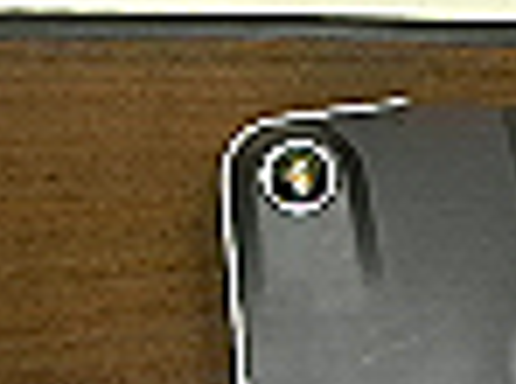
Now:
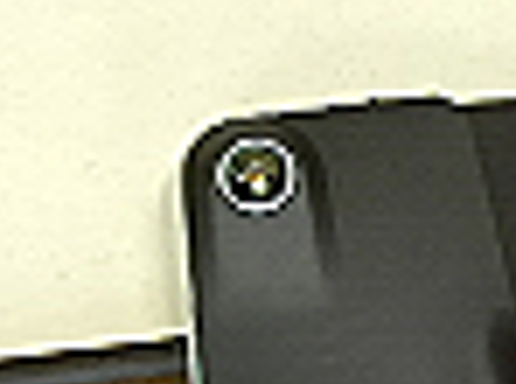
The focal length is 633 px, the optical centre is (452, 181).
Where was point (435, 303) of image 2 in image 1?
[474, 304]
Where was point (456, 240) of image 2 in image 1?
[494, 242]
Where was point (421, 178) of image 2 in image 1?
[459, 180]
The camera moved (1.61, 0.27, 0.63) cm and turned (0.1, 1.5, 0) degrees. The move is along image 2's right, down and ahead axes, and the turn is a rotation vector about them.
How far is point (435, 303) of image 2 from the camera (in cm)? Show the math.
Match in image 1: (474, 304)
Lens distortion: small
Corrected for the turn = (474, 304) rotated by (-0.1, -1.5, 0) degrees = (457, 305)
Shift in x = 457 − 435 = 22 px
Pixels from centre = 457 − 452 = 5 px
Depth = (focal length × move right − pixels from centre × move ahead) / shift = (633 × 1.61 − 5 × 0.63) / 22 = (1019.13 − 3.15) / 22 = 1015.98 / 22 = 46.2 cm
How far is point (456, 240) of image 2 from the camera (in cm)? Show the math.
Match in image 1: (494, 242)
Lens distortion: small
Corrected for the turn = (494, 242) rotated by (-0.1, -1.5, 0) degrees = (477, 243)
Shift in x = 477 − 456 = 21 px
Pixels from centre = 477 − 452 = 25 px
Depth = (focal length × move right − pixels from centre × move ahead) / shift = (633 × 1.61 − 25 × 0.63) / 21 = (1019.13 − 15.75) / 21 = 1003.38 / 21 = 47.8 cm
